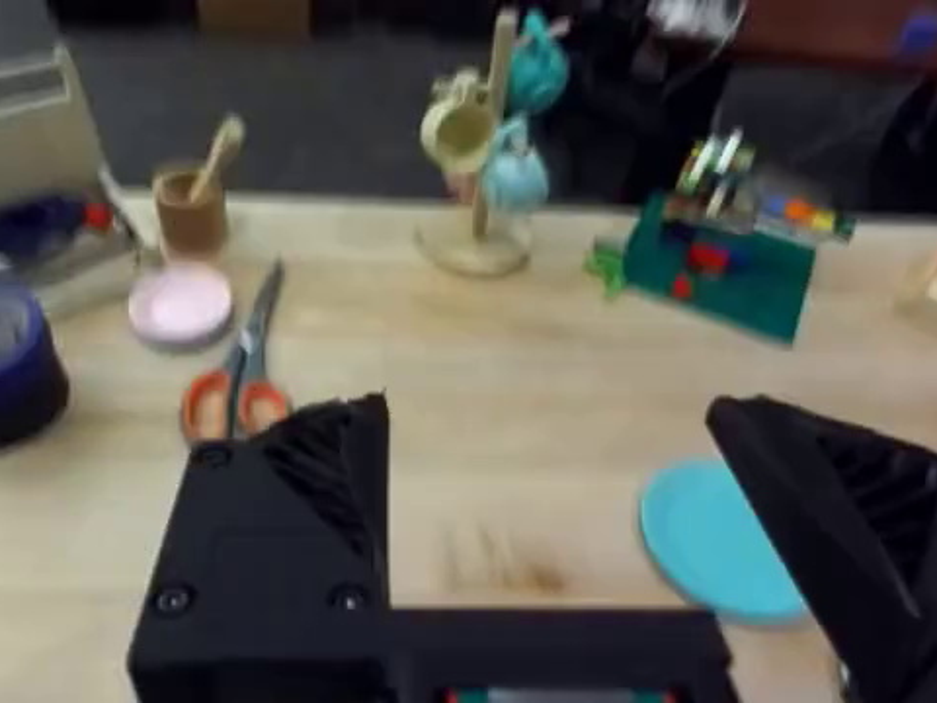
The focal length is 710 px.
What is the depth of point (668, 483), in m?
0.484
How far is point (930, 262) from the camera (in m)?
0.652
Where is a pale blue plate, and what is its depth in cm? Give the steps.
Location: (703, 536)
Endpoints: (665, 469), (752, 622)
Size in pixels = √((752 − 665)² + (622 − 469)²) = 176 px
True size ≈ 10.6 cm
Distance from the camera = focal length × true size ÷ size in pixels = 710 × 10.6 ÷ 176 = 42.8 cm
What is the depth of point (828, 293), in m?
0.639
